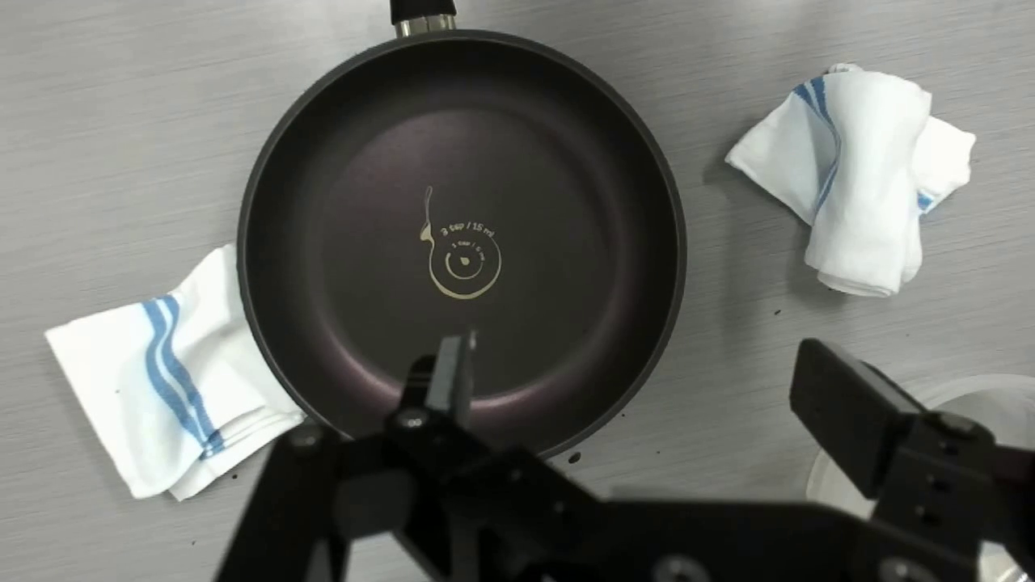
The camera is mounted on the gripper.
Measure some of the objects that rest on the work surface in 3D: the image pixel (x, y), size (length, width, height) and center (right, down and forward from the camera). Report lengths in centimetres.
- white towel: [859, 155], [16.9, 15.0, 8.3], [26.2, -9.3, 43.6] cm

